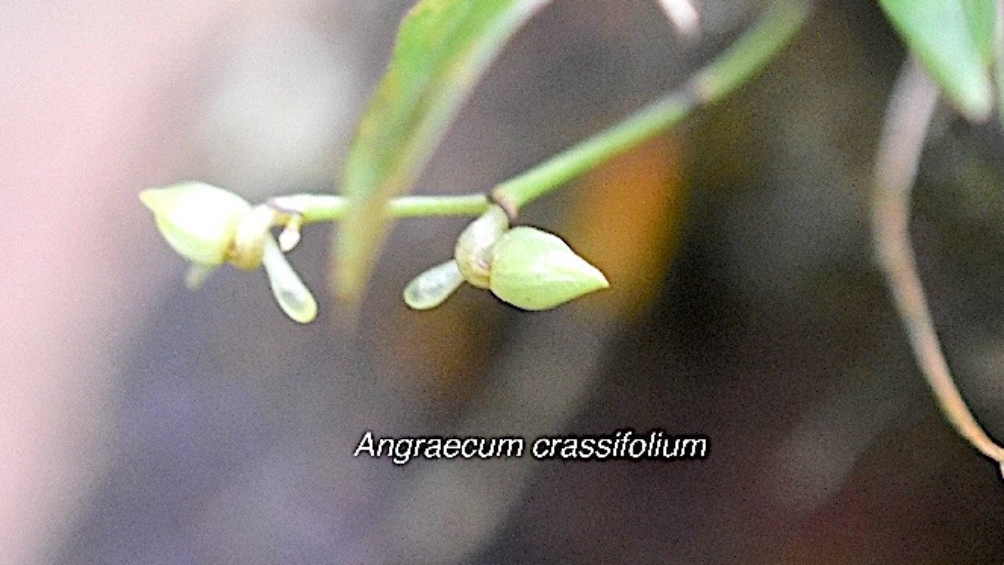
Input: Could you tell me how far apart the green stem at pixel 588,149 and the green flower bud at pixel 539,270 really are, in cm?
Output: 1.5 cm
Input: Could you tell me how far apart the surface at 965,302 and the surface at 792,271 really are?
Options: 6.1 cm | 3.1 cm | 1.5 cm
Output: 1.5 cm
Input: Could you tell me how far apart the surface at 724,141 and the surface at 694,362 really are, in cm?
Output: 1.7 cm
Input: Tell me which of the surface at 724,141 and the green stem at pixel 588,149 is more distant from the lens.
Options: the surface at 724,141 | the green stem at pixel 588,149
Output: the surface at 724,141
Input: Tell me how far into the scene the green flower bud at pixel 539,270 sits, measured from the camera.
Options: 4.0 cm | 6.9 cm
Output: 6.9 cm
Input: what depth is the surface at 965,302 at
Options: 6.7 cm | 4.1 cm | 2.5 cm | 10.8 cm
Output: 10.8 cm
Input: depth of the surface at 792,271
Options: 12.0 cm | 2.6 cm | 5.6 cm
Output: 12.0 cm
